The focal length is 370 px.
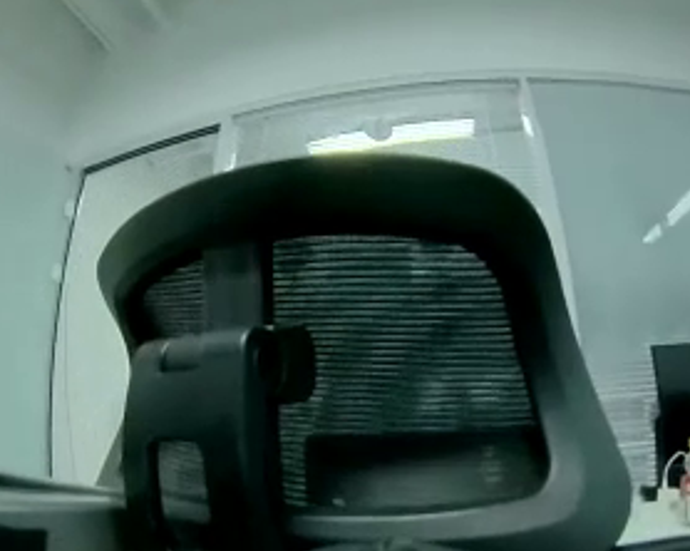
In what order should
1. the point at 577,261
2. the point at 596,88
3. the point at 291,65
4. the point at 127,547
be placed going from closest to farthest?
the point at 127,547 → the point at 577,261 → the point at 596,88 → the point at 291,65

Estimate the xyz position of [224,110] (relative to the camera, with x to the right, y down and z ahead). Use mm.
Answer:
(-566, -789, 1746)

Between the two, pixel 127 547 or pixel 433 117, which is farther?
pixel 433 117

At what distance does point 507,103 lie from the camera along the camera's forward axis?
1.462 m

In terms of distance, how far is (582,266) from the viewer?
1173 millimetres

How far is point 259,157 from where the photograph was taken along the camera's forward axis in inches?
64.86

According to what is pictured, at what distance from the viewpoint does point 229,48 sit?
1932 mm

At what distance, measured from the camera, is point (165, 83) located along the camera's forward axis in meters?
1.959

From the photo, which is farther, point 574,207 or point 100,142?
point 100,142

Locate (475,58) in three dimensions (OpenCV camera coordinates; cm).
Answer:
(55.3, -98.8, 156.5)

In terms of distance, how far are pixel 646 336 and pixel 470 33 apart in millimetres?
1522

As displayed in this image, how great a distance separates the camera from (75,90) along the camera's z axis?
2105 millimetres

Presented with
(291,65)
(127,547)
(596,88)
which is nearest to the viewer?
(127,547)

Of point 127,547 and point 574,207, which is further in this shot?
point 574,207

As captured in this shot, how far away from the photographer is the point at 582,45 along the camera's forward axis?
1.494 metres

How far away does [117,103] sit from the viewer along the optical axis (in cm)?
201.2

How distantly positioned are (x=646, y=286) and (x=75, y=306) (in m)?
2.456

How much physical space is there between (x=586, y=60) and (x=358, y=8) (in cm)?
113.5

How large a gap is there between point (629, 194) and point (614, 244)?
23.5 cm

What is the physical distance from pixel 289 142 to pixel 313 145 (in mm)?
117

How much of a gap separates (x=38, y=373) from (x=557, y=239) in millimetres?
2264

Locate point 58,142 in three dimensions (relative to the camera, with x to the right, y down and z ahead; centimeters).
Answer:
(-168.5, -85.0, 197.7)

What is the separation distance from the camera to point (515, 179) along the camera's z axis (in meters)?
1.337
